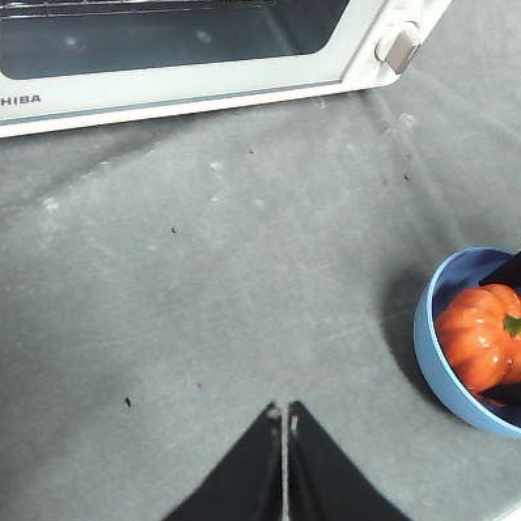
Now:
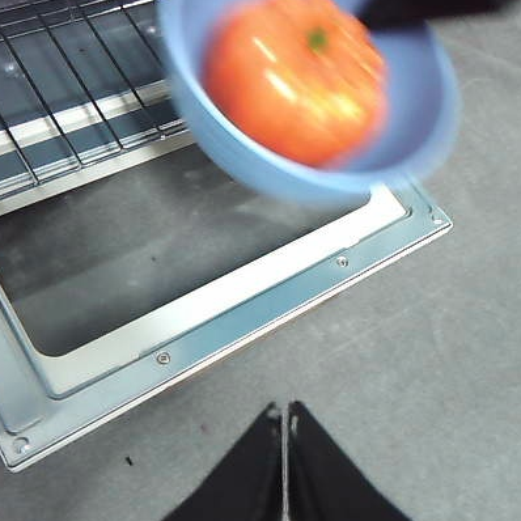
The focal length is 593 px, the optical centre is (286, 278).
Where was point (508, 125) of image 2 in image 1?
[498, 176]
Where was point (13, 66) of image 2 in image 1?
[75, 37]
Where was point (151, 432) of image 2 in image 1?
[151, 380]
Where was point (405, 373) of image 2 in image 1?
[385, 370]
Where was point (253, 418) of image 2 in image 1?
[245, 384]
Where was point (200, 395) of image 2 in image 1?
[200, 356]
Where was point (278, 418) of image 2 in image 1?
on the gripper
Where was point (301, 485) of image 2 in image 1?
on the gripper
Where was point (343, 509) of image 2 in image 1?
on the gripper
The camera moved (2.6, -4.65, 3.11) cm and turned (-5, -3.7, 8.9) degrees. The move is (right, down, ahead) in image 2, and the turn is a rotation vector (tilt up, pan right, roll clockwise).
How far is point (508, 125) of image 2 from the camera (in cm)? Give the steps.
Match in image 1: (498, 176)
Lens distortion: small
Without the rotation = (498, 176) rotated by (5, 3.7, -8.9) degrees = (524, 82)
Parallax in y = 82 - 125 = -43 px
Pixels from centre = 82 - 278 = -196 px
Depth = (focal length * move down - pixels from centre * move ahead) / parallax = (593 * (-4.65) - (-196) * 3.11) / (-43) = (-2757.45 - (-609.56)) / (-43) = -2147.89 / (-43) = 50.0 cm
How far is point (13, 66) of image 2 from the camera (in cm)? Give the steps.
Match in image 1: (75, 37)
Lens distortion: small
Without the rotation = (75, 37) rotated by (5, 3.7, -8.9) degrees = (71, 15)
Parallax in x = 71 - 13 = 58 px
Pixels from centre = 71 - 286 = -215 px
Depth = (focal length * move right - pixels from centre * move ahead) / parallax = (593 * 2.6 - (-215) * 3.11) / 58 = (1541.8 - (-668.65)) / 58 = 2210.45 / 58 = 38.1 cm
